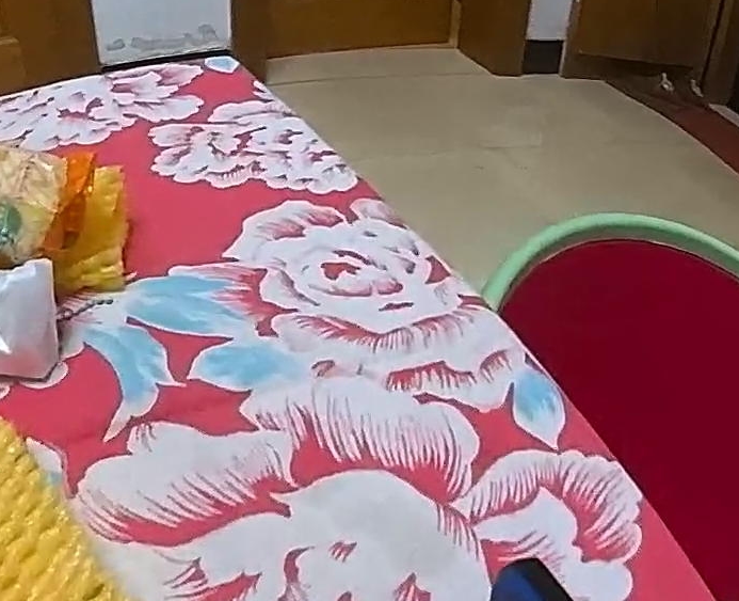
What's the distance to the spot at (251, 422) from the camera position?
0.191 m
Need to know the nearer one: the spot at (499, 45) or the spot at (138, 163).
the spot at (138, 163)
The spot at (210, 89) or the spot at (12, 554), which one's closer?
the spot at (12, 554)
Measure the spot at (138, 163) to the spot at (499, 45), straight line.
2.011 m
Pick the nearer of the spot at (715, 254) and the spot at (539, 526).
the spot at (539, 526)
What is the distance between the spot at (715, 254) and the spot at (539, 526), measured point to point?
0.252 m
